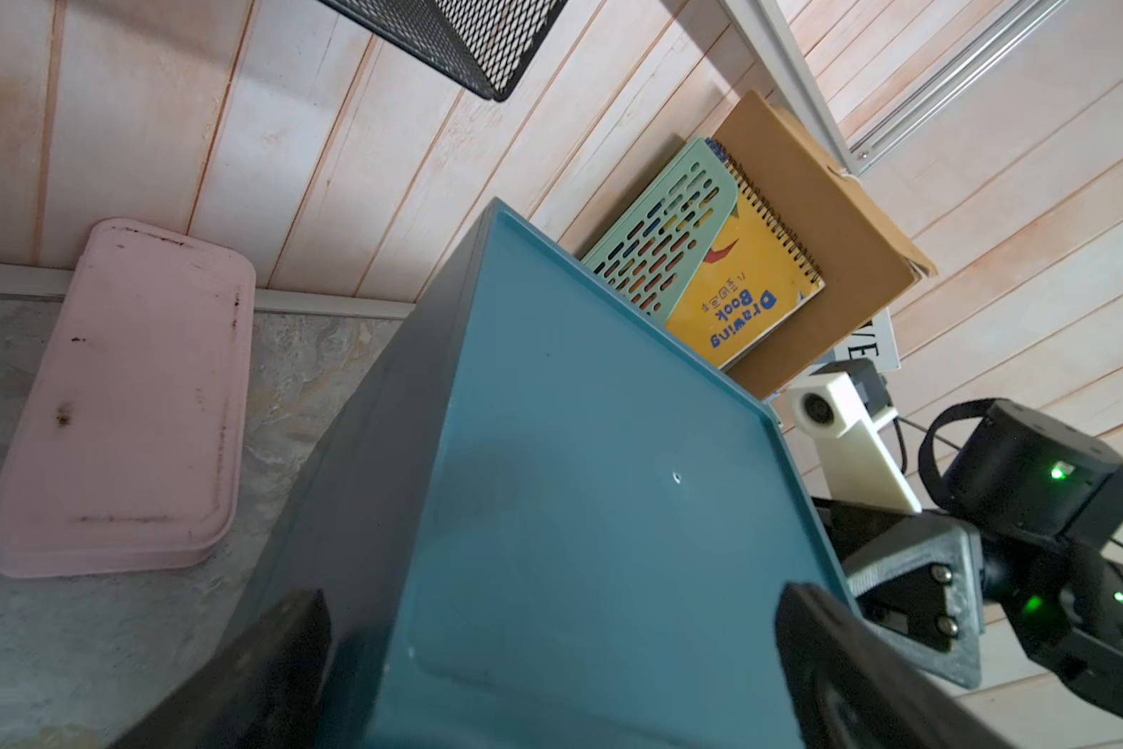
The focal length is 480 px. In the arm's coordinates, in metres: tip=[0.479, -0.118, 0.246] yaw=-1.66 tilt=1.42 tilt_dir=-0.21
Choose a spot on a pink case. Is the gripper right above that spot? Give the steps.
Pink case: pixel (124, 399)
Spot straight below the gripper: (515, 626)
Gap right in the image ~ -0.130 m
Gap up in the image ~ 0.132 m
Image right, in the arm's axes = (cos(yaw), sin(yaw)) = (cos(-1.66), sin(-1.66)) = (-0.089, -0.996)
Image up, in the arm's axes = (-sin(yaw), cos(yaw)) = (0.996, -0.089)
Move = gap right * image right + gap up * image up = -0.130 * (-0.089, -0.996) + 0.132 * (0.996, -0.089) = (0.143, 0.118) m
New position = tip + move = (0.479, -0.118) + (0.143, 0.118) = (0.622, 0.000) m
Distance to move = sqrt(0.143**2 + 0.118**2) = 0.185 m
Lined up (within 0.02 m)? 0.185 >= 0.02, so no
